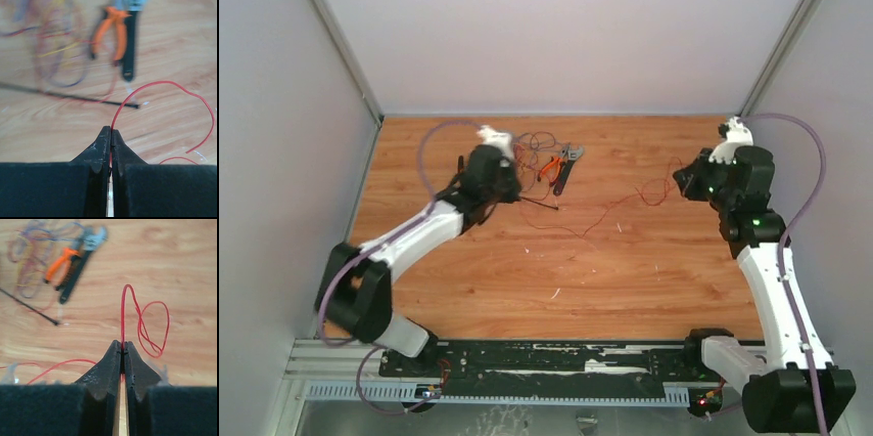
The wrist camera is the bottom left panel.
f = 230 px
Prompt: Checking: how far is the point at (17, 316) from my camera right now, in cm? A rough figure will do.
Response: 54 cm

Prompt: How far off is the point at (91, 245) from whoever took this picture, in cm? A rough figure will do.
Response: 50 cm

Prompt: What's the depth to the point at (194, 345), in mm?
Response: 370 mm

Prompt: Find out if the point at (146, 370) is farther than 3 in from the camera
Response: Yep

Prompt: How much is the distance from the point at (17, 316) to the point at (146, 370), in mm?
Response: 506 mm

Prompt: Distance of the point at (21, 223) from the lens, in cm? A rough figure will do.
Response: 62 cm

